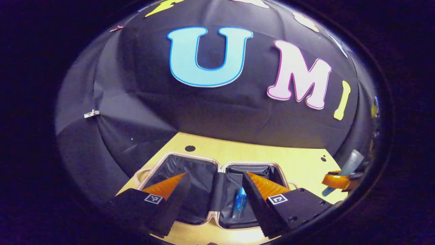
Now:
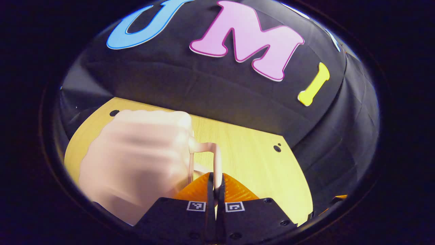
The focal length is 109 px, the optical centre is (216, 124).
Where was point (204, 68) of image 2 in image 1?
[276, 108]
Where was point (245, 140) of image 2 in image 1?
[302, 159]
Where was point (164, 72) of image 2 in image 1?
[244, 113]
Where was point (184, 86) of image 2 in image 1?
[260, 123]
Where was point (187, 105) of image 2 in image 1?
[258, 138]
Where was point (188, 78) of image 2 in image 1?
[264, 116]
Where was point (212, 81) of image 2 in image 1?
[280, 118]
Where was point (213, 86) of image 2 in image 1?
[281, 121]
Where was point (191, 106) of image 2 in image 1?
[261, 139]
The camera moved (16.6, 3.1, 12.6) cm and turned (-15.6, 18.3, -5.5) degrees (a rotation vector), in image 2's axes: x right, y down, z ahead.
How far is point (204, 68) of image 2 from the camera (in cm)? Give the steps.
Same point in image 1: (276, 108)
Lens distortion: too large to triangulate
Depth ≈ 30.9 cm
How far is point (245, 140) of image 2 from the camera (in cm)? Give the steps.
Same point in image 1: (302, 159)
Lens distortion: too large to triangulate
Depth ≈ 51.4 cm
